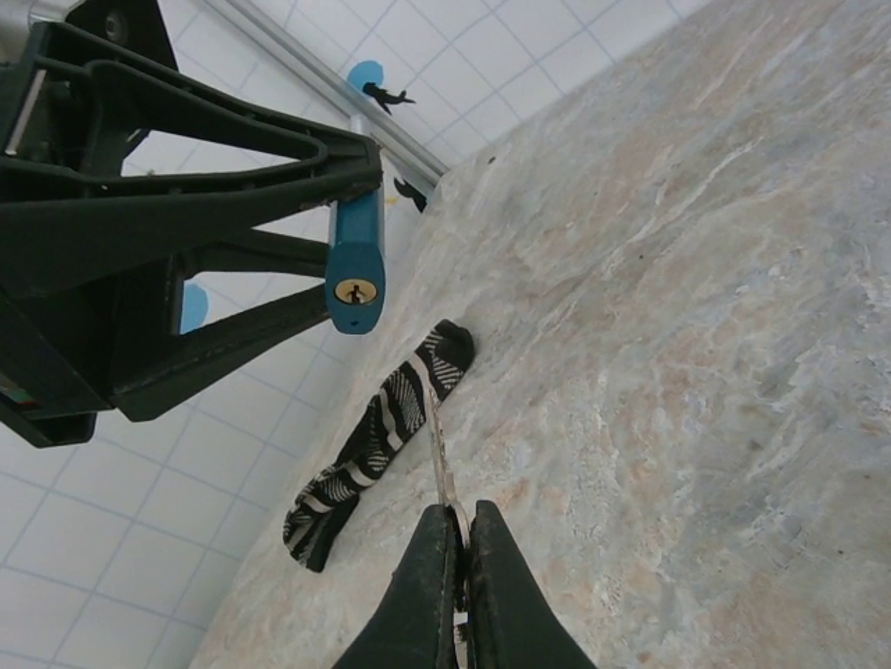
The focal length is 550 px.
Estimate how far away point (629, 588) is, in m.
0.23
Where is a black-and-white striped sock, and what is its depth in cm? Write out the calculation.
Location: (373, 443)
Edges: (292, 556), (460, 327)
Apparent span = √((460 - 292)² + (556 - 327)²) = 284 px
Physical span ≈ 24.9 cm
Depth = focal length × physical span / apparent span = 550 × 24.9 / 284 = 48.2 cm
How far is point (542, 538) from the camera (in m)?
0.28
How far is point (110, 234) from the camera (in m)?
0.10
